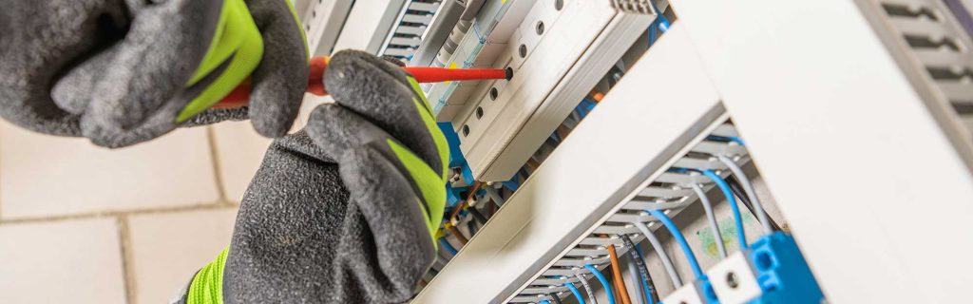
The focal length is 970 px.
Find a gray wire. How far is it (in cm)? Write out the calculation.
Pixel: (748, 192)
Edge pixels: (724, 155), (772, 232)
Span in pixels = √((772 − 724)² + (232 − 155)²) = 91 px
Real span ≈ 5.7 cm
Distance = focal length × real span ÷ span in pixels = 970 × 5.7 ÷ 91 = 60.8 cm
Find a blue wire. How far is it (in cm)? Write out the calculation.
Pixel: (732, 204)
Edge pixels: (711, 169), (746, 247)
Span in pixels = √((746 − 711)² + (247 − 169)²) = 85 px
Real span ≈ 5.5 cm
Distance = focal length × real span ÷ span in pixels = 970 × 5.5 ÷ 85 = 62.8 cm
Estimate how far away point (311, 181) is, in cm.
65.9
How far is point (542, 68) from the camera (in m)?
0.689
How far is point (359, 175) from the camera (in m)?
0.537
